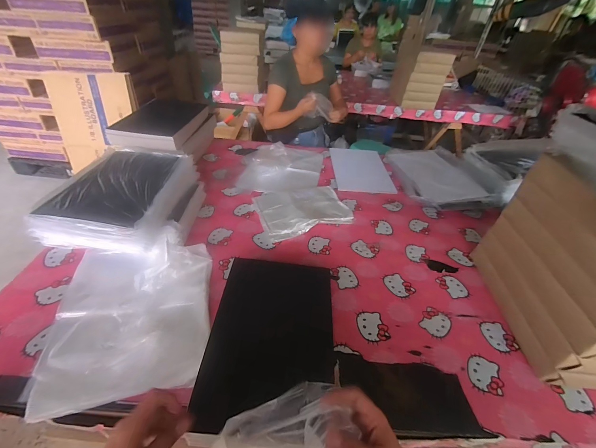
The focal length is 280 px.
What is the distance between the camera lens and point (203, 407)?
0.510 m

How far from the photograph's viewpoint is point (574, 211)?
58.0 cm

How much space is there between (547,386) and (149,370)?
2.882ft

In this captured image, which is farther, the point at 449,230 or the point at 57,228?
the point at 449,230

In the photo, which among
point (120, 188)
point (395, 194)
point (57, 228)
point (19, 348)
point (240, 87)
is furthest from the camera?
point (240, 87)

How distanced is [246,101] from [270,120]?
102.9cm

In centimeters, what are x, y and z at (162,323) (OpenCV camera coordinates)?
(-31.6, 23.2, 65.1)

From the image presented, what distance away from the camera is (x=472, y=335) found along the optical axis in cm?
71.6

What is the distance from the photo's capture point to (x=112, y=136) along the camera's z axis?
3.600 ft

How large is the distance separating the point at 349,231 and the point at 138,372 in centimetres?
71.7

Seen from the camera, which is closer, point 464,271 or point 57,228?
point 57,228

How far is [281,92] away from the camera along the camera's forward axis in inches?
56.87

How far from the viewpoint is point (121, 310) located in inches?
26.11

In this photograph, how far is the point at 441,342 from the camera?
0.690 m

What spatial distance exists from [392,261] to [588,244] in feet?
1.455

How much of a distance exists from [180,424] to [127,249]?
1.737 ft

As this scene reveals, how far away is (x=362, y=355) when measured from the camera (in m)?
0.647

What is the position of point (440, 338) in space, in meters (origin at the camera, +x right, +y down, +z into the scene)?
(0.358, 0.288, 0.700)

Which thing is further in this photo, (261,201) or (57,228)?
(261,201)

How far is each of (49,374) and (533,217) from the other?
1121mm

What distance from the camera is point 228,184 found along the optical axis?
1.161 meters

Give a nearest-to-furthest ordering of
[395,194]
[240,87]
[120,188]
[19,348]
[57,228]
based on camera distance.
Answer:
[19,348], [57,228], [120,188], [395,194], [240,87]

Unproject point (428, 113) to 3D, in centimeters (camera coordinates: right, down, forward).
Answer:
(112.8, -95.4, 241.1)
